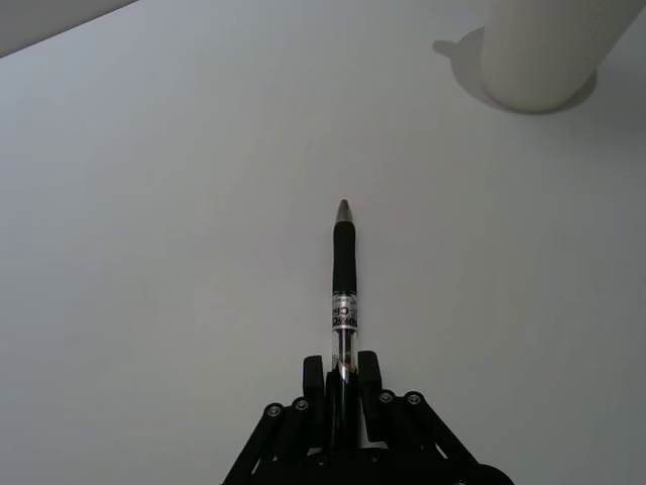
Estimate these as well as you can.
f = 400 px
the surface at <466, 182> vs the surface at <117, 380> farther: the surface at <466, 182>
Euclidean distance the surface at <466, 182> to the surface at <66, 338>: 0.211 m
camera depth of the surface at <251, 291>: 0.188 m
the surface at <7, 234> range from camera: 0.206 m
nearer of the surface at <160, 200> and the pen at <343, 284>: the pen at <343, 284>
larger camera distance the surface at <66, 338> or the surface at <466, 119>: the surface at <466, 119>
the pen at <343, 284> → the surface at <160, 200> length: 0.110 m
